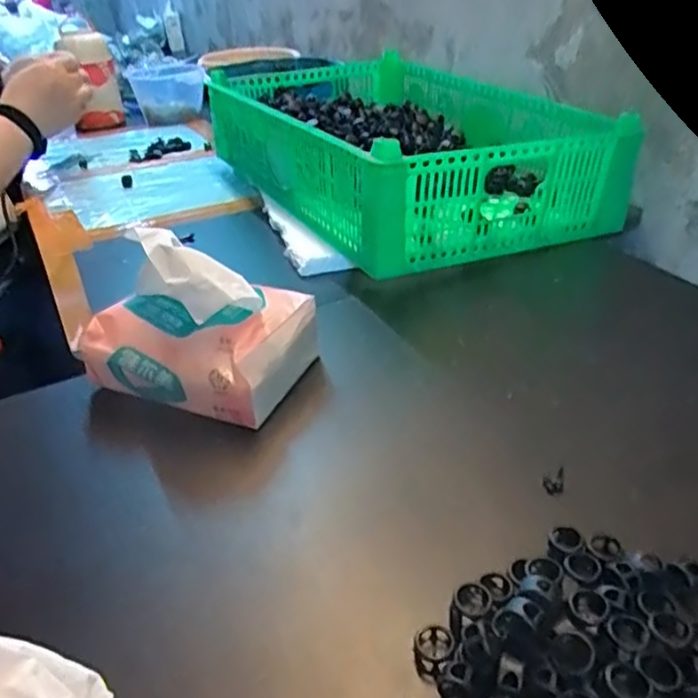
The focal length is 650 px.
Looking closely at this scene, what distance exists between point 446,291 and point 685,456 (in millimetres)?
242

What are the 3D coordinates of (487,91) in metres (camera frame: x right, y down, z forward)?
(0.165, -0.309, 0.777)

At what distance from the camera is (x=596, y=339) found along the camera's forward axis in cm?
46.9

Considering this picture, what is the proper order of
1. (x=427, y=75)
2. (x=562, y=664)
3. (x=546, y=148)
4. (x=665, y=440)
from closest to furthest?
(x=562, y=664) → (x=665, y=440) → (x=546, y=148) → (x=427, y=75)

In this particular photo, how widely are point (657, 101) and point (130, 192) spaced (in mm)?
620

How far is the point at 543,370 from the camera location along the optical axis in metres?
0.45

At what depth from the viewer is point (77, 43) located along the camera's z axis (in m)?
1.06

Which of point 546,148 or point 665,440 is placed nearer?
point 665,440

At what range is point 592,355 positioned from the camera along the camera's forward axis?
1.493 feet

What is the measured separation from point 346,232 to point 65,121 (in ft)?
1.54

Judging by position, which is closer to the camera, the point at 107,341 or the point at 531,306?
the point at 107,341

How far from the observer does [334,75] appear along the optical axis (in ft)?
2.94

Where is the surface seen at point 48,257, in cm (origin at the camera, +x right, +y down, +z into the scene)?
(-35.4, -10.8, 76.5)

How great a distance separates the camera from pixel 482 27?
33.39 inches

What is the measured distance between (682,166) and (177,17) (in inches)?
72.57

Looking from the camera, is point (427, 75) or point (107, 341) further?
point (427, 75)

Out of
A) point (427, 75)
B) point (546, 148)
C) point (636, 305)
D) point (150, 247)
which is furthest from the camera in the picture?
point (427, 75)

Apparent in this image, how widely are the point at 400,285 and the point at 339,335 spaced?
0.09 meters

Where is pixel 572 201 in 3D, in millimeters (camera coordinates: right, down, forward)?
(213, -141, 619)

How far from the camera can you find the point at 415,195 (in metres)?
0.53

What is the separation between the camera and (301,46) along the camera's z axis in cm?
128.9

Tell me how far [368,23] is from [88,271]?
0.69 m

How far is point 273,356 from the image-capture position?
419 mm
